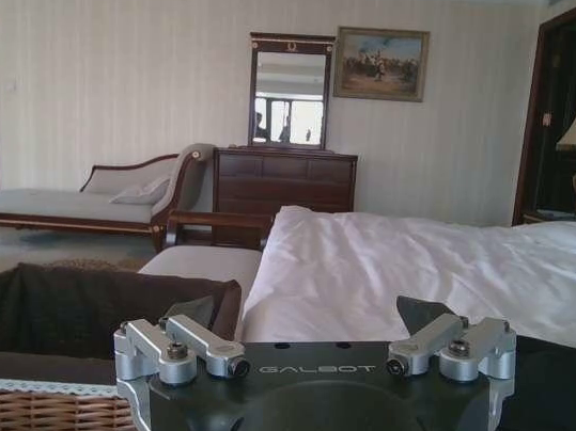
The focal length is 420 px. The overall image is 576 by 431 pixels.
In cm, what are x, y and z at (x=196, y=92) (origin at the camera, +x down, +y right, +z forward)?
(-106.9, -79.6, 362.1)

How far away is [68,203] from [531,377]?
3.222m

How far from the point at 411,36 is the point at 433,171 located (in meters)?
1.171

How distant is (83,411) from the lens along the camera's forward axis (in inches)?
18.34

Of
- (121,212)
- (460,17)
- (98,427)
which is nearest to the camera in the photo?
(98,427)

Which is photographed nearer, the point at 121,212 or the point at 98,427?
the point at 98,427

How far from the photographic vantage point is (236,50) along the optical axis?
3.576 m

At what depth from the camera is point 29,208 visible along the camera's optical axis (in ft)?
9.971

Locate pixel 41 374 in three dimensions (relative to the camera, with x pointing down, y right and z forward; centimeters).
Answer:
(17.3, -26.7, 45.0)

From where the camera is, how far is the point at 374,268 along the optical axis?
3.386 ft

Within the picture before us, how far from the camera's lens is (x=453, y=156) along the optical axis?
147.23 inches

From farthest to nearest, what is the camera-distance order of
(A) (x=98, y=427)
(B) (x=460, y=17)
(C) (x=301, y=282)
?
(B) (x=460, y=17)
(C) (x=301, y=282)
(A) (x=98, y=427)

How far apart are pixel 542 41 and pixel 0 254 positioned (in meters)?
4.501

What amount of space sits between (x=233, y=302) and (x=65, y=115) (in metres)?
3.624

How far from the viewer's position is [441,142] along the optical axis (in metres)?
3.722

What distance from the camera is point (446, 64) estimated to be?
142.51 inches

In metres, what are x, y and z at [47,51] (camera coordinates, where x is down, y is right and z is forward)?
(-1.410, -2.064, 3.542)

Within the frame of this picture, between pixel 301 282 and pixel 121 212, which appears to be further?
pixel 121 212

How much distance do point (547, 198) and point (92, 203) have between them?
3676 mm

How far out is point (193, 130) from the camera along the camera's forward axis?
12.041 ft

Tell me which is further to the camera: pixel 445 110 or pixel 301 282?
pixel 445 110

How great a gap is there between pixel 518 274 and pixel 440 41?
310.2cm

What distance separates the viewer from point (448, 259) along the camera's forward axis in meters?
1.170
